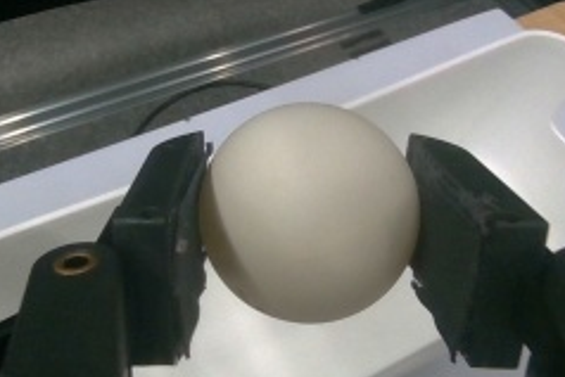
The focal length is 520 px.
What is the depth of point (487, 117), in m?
0.272
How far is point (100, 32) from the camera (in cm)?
131.3
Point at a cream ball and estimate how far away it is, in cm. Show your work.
Location: (309, 209)
Edges: (202, 213), (419, 213)
Size in the image = 419 - 202 = 217 px
True size: about 3.8 cm
Depth = focal length * true size / size in the image = 520 * 3.8 / 217 = 9.1 cm
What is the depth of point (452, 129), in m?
0.274
